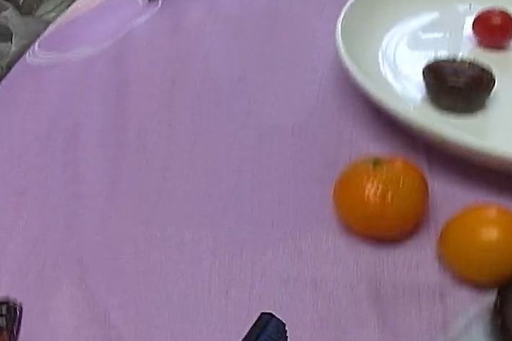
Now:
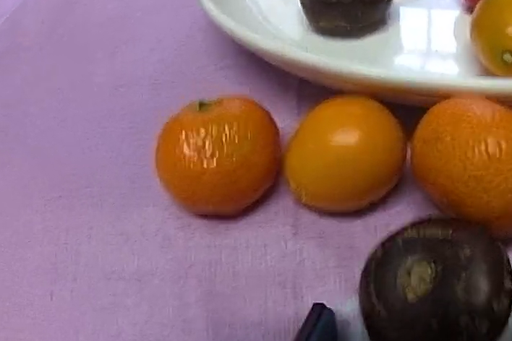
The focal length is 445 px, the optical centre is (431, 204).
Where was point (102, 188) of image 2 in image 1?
[268, 213]
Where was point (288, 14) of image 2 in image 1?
[410, 85]
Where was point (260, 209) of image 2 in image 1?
[411, 239]
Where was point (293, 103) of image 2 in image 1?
[424, 161]
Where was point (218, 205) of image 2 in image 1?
[383, 234]
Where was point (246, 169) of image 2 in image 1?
[412, 210]
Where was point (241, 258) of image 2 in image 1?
[400, 272]
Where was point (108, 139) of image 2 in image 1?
[265, 174]
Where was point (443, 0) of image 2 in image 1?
out of view
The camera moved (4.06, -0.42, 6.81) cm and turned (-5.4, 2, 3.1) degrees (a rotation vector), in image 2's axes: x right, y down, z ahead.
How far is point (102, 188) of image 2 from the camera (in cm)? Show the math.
Same point in image 1: (268, 213)
Lens distortion: too large to triangulate
Depth ≈ 14.0 cm
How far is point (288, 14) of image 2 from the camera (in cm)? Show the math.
Same point in image 1: (410, 85)
Lens distortion: too large to triangulate
Depth ≈ 19.2 cm
